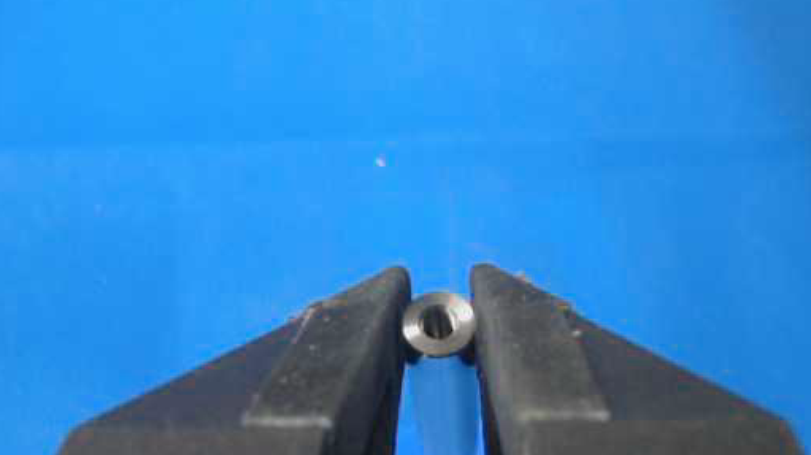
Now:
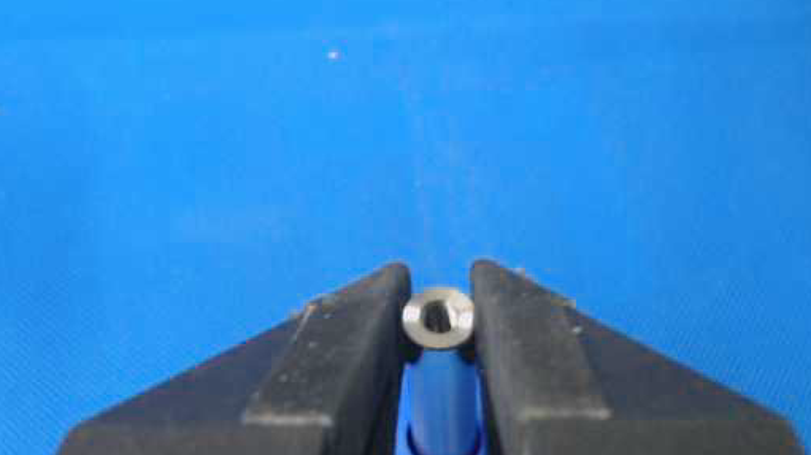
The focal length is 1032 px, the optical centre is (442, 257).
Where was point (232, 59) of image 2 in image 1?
[291, 165]
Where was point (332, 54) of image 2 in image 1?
[376, 163]
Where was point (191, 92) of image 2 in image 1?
[255, 195]
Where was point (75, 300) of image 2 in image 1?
[155, 378]
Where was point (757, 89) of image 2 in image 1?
[745, 205]
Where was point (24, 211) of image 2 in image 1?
[114, 298]
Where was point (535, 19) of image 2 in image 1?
[554, 135]
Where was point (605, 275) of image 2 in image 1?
hidden
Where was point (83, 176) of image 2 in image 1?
[163, 269]
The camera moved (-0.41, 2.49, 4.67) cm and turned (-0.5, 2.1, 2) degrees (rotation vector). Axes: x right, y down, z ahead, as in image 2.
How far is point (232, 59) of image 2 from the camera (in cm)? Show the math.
Match in image 1: (291, 165)
Lens distortion: small
Without the rotation = (291, 165) rotated by (0.5, -2.1, -2) degrees = (249, 161)
Disparity in y = 161 - 59 = 102 px
Pixels from centre = 161 - 257 = -96 px
Depth = (focal length × move down - pixels from centre × move ahead) / disparity = (1032 × 2.49 - (-96) × 4.67) / 102 = (2569.68 - (-448.32)) / 102 = 3018 / 102 = 29.6 cm
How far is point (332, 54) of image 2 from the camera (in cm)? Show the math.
Match in image 1: (376, 163)
Lens distortion: small
Without the rotation = (376, 163) rotated by (0.5, -2.1, -2) degrees = (334, 157)
Disparity in y = 157 - 54 = 103 px
Pixels from centre = 157 - 257 = -100 px
Depth = (focal length × move down - pixels from centre × move ahead) / disparity = (1032 × 2.49 - (-100) × 4.67) / 103 = (2569.68 - (-467)) / 103 = 3036.68 / 103 = 29.5 cm
